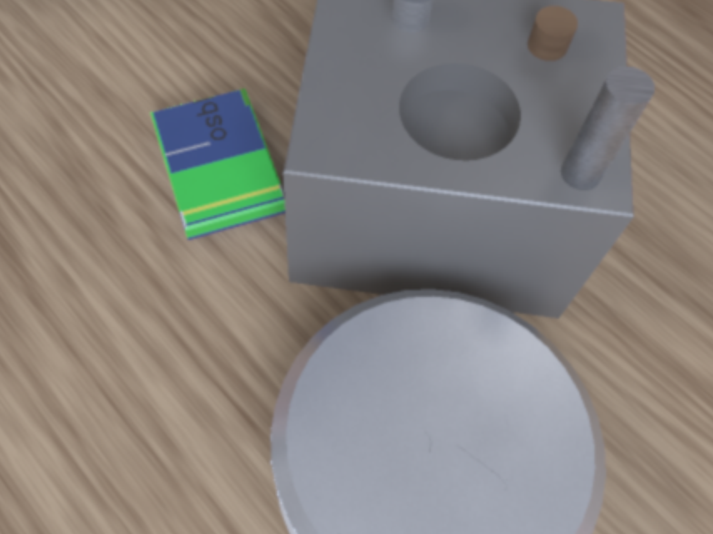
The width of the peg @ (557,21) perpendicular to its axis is 0.4 in.
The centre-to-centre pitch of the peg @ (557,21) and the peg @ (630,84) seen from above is 1.7 in.
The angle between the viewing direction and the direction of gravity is 27°.
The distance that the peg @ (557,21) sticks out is 0.4 in.
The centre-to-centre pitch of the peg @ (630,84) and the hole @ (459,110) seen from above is 1.4 in.
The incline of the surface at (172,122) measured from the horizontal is 0°.
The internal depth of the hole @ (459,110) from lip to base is 0.4 in.
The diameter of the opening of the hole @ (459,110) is 1.3 in.
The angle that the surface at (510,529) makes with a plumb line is 90°.
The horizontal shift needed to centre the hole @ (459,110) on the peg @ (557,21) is 1.3 in.
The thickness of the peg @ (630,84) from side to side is 0.4 in.
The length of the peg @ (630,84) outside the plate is 1.3 in.
